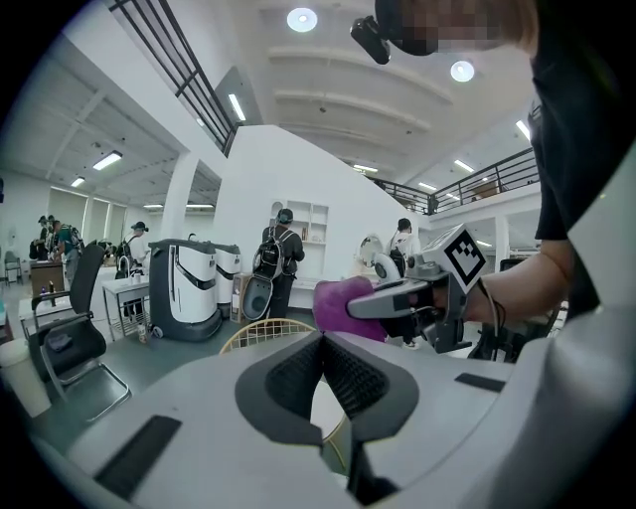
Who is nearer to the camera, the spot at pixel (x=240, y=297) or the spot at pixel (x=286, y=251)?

the spot at pixel (x=286, y=251)

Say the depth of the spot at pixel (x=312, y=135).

roughly 5.27 metres

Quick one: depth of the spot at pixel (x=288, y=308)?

roughly 2.61 metres

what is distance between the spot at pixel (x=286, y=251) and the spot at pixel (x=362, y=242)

roughly 1.56 metres

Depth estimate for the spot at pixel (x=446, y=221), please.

roughly 3.95 metres

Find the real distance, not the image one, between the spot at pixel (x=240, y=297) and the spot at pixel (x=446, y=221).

roughly 5.78 metres

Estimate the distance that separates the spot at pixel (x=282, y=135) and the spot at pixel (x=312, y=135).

roughly 3.73 metres

